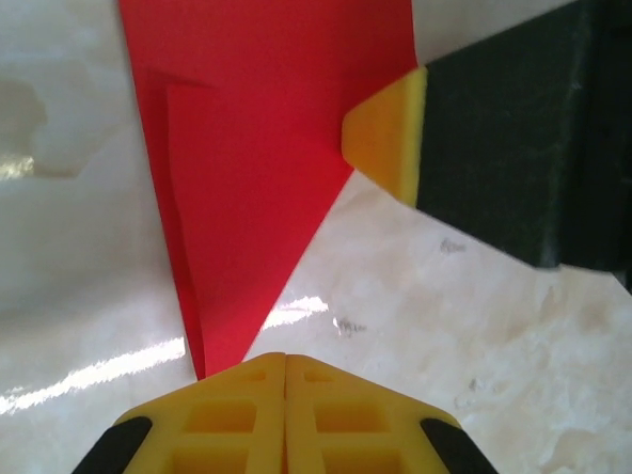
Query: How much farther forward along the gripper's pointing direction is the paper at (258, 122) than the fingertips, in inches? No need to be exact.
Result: 2
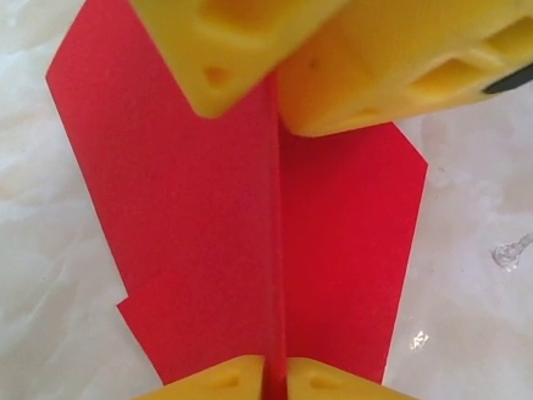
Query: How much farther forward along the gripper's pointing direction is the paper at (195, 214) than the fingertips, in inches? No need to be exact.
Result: 2
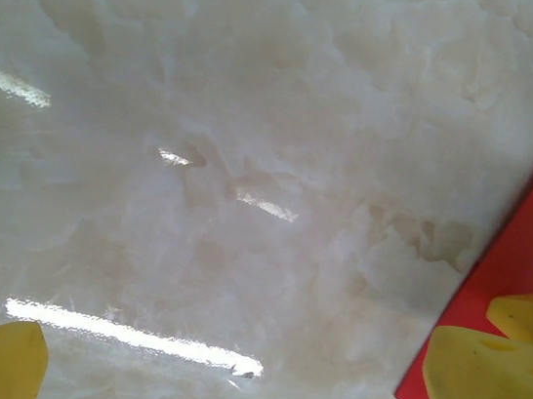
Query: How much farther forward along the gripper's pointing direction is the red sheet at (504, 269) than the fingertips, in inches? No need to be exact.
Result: 5
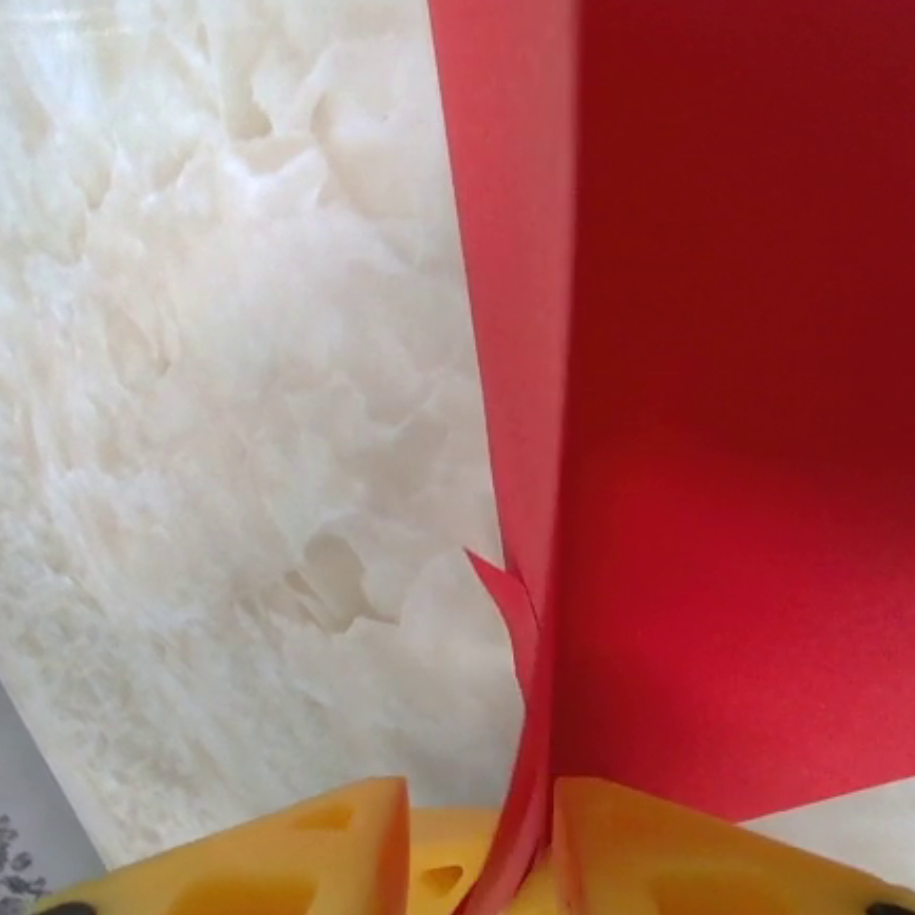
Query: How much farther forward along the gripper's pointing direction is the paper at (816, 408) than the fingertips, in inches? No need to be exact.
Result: 1
